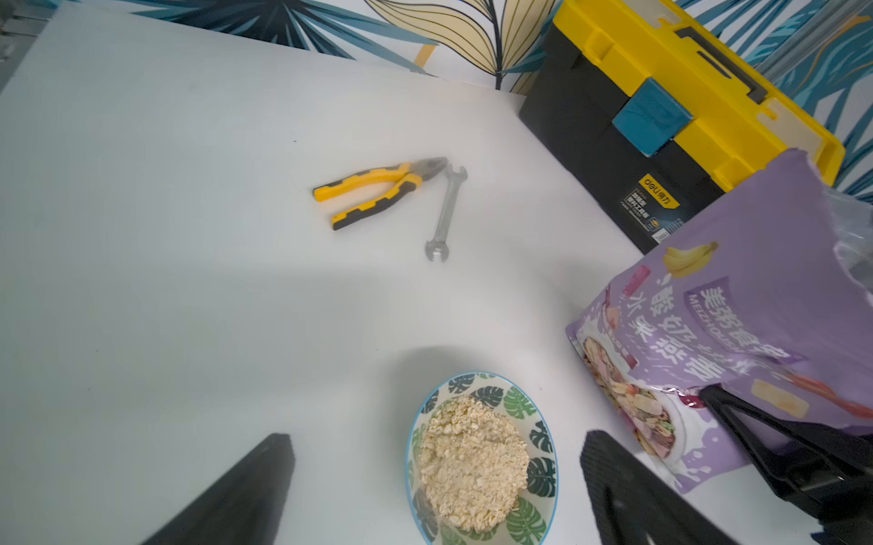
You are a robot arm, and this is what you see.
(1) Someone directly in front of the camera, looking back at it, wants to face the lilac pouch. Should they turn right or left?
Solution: left
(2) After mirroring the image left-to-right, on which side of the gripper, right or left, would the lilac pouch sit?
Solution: left
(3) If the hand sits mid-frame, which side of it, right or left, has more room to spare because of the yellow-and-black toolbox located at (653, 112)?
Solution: left
